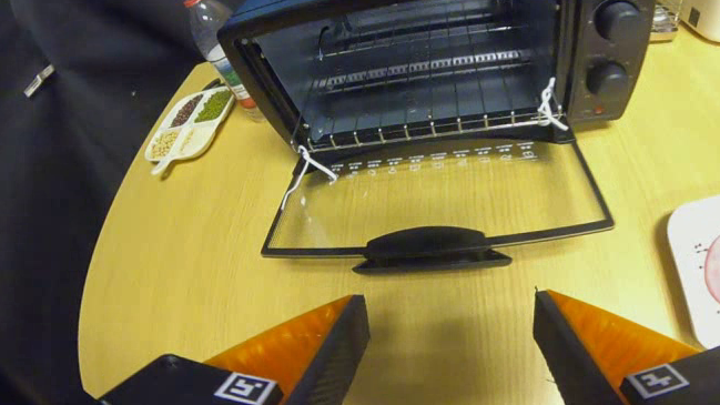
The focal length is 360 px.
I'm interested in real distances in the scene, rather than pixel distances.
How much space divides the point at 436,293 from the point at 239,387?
22.4cm

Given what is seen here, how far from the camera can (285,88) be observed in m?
0.298

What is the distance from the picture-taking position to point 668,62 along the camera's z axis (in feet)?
1.002

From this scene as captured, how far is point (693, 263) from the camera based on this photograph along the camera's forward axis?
20.1cm

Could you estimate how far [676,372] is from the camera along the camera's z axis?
0.181 ft

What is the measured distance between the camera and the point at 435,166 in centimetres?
34.3

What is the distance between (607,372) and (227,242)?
37.4 cm

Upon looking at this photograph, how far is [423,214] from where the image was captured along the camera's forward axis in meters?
0.322

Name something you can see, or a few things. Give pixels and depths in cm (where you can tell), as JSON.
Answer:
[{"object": "wire rack", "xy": [419, 92]}, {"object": "plastic bottle", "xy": [209, 28], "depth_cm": 34.3}, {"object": "glass", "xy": [665, 9]}, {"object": "wooden table", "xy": [453, 403], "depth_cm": 23.2}, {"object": "black handle", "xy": [431, 246], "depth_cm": 25.8}, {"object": "black toaster oven", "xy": [442, 37]}]

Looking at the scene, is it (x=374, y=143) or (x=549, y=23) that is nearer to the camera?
(x=549, y=23)

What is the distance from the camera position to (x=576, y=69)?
23.3 cm

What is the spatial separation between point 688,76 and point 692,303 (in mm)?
331

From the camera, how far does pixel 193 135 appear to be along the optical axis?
1.599 ft

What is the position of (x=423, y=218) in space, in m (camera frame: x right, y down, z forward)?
(0.055, 0.016, 0.320)

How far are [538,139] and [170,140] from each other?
1.692 ft

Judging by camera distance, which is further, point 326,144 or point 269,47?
point 326,144

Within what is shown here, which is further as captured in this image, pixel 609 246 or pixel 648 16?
pixel 609 246

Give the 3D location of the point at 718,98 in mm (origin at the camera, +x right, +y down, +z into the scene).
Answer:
(415, -127, 252)
